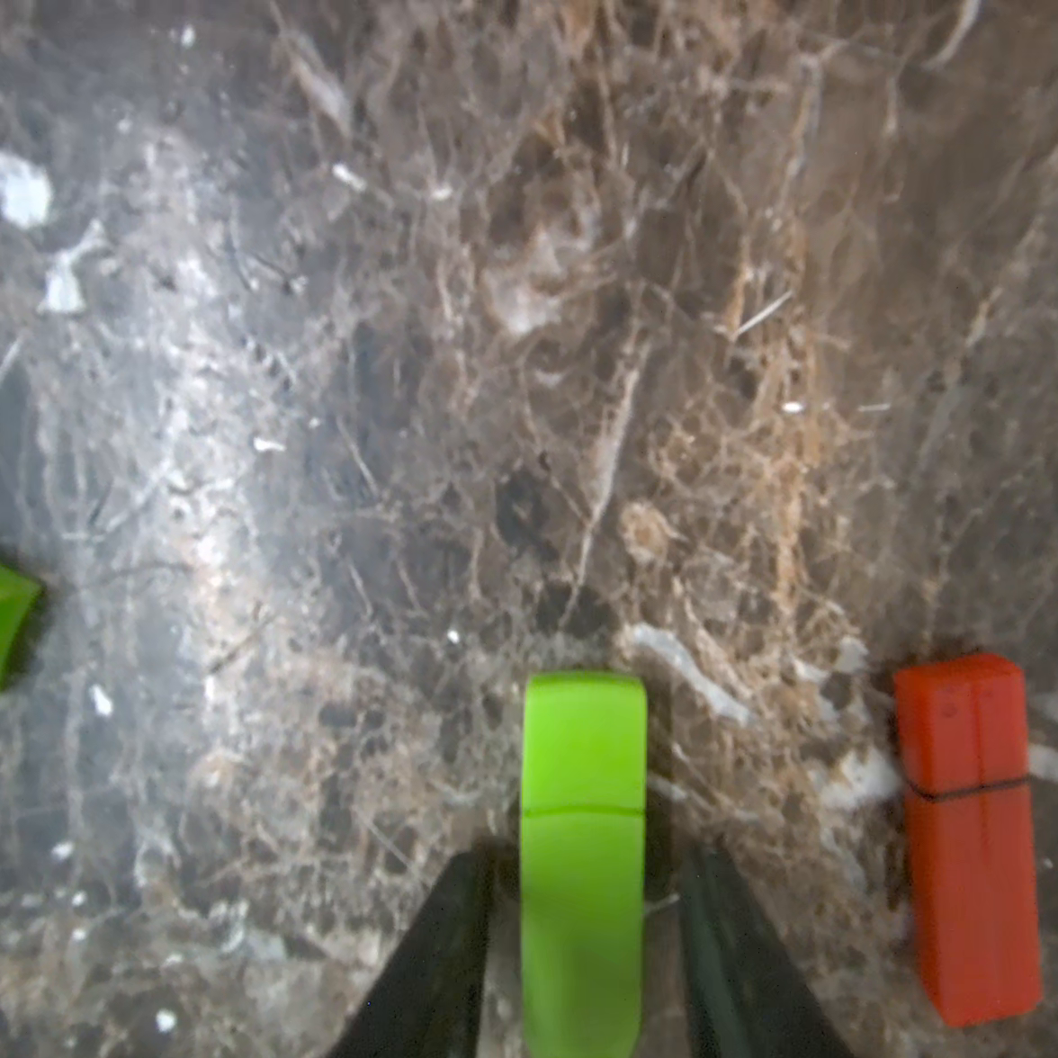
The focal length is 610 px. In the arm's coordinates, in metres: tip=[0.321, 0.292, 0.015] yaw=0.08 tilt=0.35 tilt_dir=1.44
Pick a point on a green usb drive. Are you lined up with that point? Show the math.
Green usb drive: pixel (581, 800)
Where the gripper would land: (592, 881)
Gap right in the picture ≈ -0.003 m
Gap up in the picture ≈ 0.016 m
Picture right, in the arm's axes = (cos(yaw), sin(yaw)) = (cos(0.08), sin(0.08)) = (0.997, 0.080)
Picture up, in the arm's axes = (-sin(yaw), cos(yaw)) = (-0.080, 0.997)
Move = gap right × picture right + gap up × picture up = -0.003 × (0.997, 0.080) + 0.016 × (-0.080, 0.997) = (-0.004, 0.016) m
Target = tip + move = (0.321, 0.292) + (-0.004, 0.016) = (0.317, 0.308) m
Length of the move = √((-0.004)² + 0.016²) = 0.016 m
Lined up (within 0.02 m)? 0.016 < 0.02, so yes
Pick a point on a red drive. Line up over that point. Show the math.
Red drive: pixel (959, 703)
Where the gripper would land: (592, 881)
Gap right in the picture ≈ 0.053 m
Gap up in the picture ≈ 0.029 m
Picture right, in the arm's axes = (cos(yaw), sin(yaw)) = (cos(0.08), sin(0.08)) = (0.997, 0.080)
Picture up, in the arm's axes = (-sin(yaw), cos(yaw)) = (-0.080, 0.997)
Move = gap right × picture right + gap up × picture up = 0.053 × (0.997, 0.080) + 0.029 × (-0.080, 0.997) = (0.051, 0.033) m
Target = tip + move = (0.321, 0.292) + (0.051, 0.033) = (0.372, 0.325) m
Length of the move = √(0.051² + 0.033²) = 0.061 m
Lined up already (within 0.02 m)? 0.061 ≥ 0.02, so no
